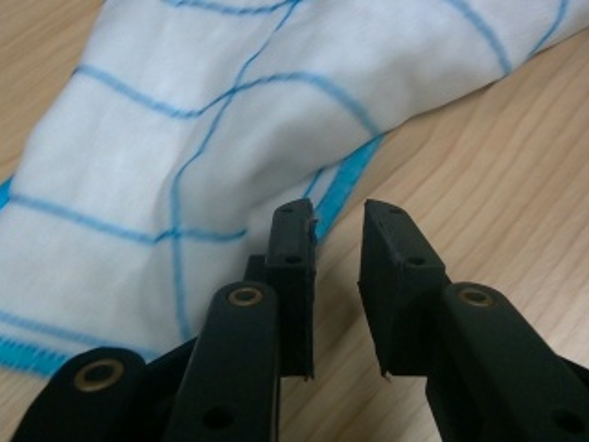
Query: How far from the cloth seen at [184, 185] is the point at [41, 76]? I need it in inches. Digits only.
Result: 3.6
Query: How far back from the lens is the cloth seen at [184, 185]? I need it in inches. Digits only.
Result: 4.7
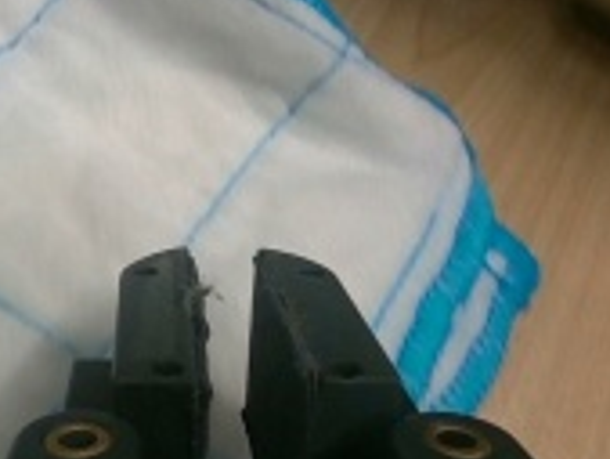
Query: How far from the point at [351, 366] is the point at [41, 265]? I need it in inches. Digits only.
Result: 2.6
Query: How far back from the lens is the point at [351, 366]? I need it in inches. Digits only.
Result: 3.1
